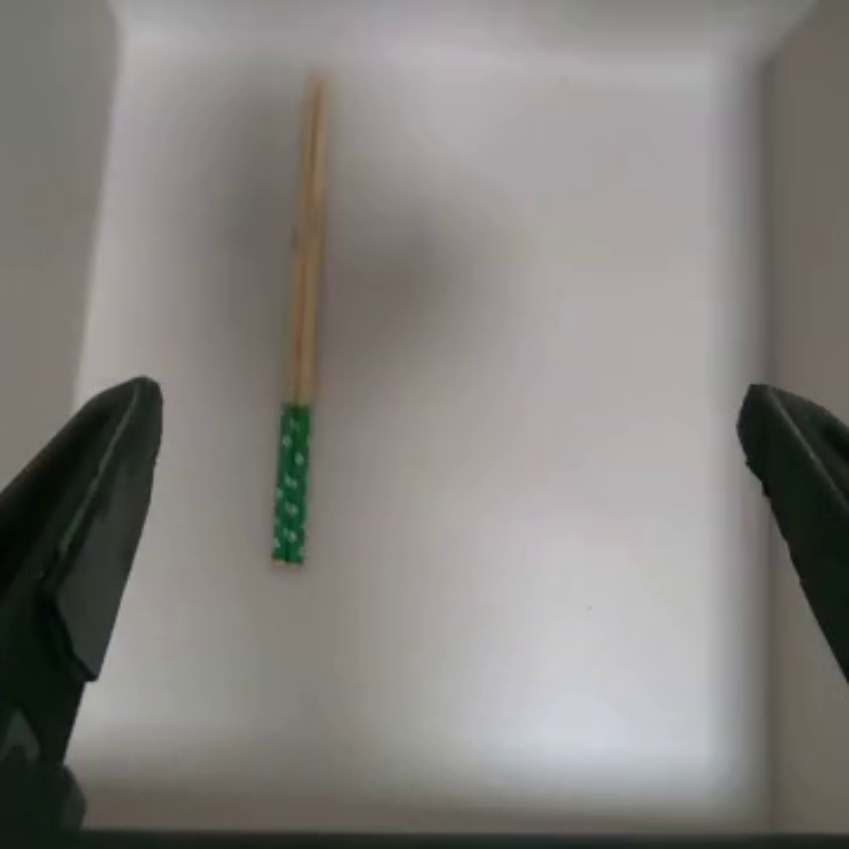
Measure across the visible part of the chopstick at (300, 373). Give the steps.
True span ≈ 23.4 cm
Edge pixels: (287, 567), (320, 77)
Span in pixels = √((320 − 287)² + (567 − 77)²) = 491 px
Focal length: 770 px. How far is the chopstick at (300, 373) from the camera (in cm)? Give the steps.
Depth = focal length × true span ÷ span in pixels = 770 × 23.4 ÷ 491 = 36.7 cm
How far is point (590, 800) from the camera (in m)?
0.346
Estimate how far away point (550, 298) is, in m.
0.369
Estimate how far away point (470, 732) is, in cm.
35.2
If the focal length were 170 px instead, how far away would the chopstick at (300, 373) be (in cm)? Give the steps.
Depth = focal length × true span ÷ span in pixels = 170 × 23.4 ÷ 491 = 8.1 cm
